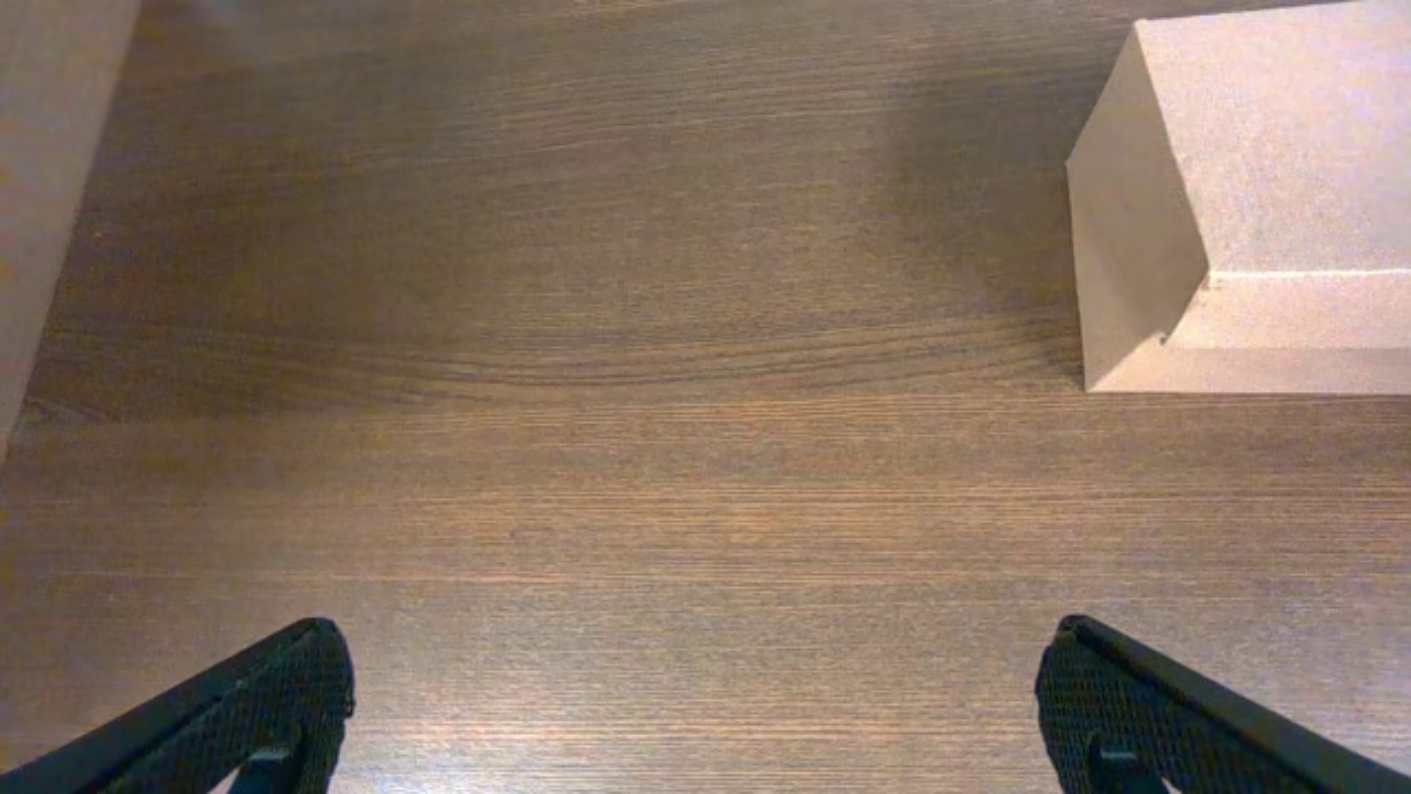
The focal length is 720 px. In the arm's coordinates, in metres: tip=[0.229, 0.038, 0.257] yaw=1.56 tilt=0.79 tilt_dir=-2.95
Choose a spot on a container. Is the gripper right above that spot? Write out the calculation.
Container: pixel (1262, 195)
Where the gripper would land: (810, 636)
Gap right in the image ≈ 0.165 m
Gap up in the image ≈ 0.148 m
Image right, in the arm's axes = (cos(yaw), sin(yaw)) = (cos(1.56), sin(1.56)) = (0.011, 1.000)
Image up, in the arm's axes = (-sin(yaw), cos(yaw)) = (-1.000, 0.011)
Move = gap right × image right + gap up × image up = 0.165 × (0.011, 1.000) + 0.148 × (-1.000, 0.011) = (-0.146, 0.167) m
New position = tip + move = (0.229, 0.038) + (-0.146, 0.167) = (0.083, 0.205) m
Distance to move = √((-0.146)² + 0.167²) = 0.222 m
Lined up (within 0.02 m)? 0.222 ≥ 0.02, so no
